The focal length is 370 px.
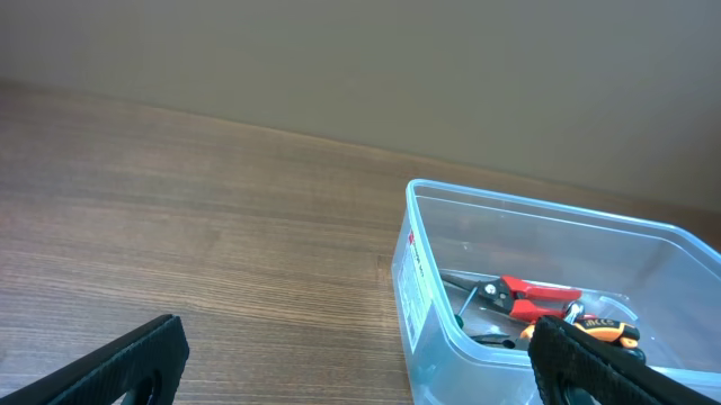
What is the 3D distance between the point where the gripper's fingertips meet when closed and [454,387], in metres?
0.155

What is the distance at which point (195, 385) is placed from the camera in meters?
0.236

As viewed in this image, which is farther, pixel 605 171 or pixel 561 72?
pixel 605 171

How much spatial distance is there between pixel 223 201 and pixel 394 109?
1.058 ft

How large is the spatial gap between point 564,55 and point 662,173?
33.5cm

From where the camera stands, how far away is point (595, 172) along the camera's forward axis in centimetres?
67.9

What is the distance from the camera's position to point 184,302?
28.7 cm

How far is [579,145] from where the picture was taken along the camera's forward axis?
64.8cm

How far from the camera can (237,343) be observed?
268mm

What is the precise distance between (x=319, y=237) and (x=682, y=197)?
0.760 meters

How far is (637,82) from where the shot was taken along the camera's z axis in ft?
1.928

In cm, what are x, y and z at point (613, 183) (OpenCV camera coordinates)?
(48.3, -3.8, 69.5)

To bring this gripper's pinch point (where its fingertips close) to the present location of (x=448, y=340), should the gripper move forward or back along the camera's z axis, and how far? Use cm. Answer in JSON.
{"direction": "forward", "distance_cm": 10.5}

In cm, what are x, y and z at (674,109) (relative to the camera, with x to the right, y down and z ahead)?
(53.2, -16.0, 61.5)

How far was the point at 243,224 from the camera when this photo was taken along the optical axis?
383 millimetres

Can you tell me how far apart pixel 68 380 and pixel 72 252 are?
30.9cm

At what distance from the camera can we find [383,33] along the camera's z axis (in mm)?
535

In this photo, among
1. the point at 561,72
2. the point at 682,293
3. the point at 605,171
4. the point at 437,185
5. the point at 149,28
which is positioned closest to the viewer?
the point at 437,185

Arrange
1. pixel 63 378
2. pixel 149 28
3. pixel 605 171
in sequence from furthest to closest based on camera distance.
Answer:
pixel 605 171 > pixel 149 28 > pixel 63 378

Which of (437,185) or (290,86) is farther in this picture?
(290,86)

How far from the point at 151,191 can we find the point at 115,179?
4.3cm

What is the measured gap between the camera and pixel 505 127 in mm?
625

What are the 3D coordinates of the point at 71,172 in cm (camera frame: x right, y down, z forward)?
(-31.2, -3.4, 39.0)

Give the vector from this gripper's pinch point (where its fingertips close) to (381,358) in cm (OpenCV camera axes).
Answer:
(1.7, 8.7, 19.0)

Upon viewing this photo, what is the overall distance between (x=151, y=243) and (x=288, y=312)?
145 mm

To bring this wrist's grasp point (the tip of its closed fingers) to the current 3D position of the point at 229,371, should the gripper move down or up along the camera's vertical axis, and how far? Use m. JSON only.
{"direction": "down", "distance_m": 0.081}
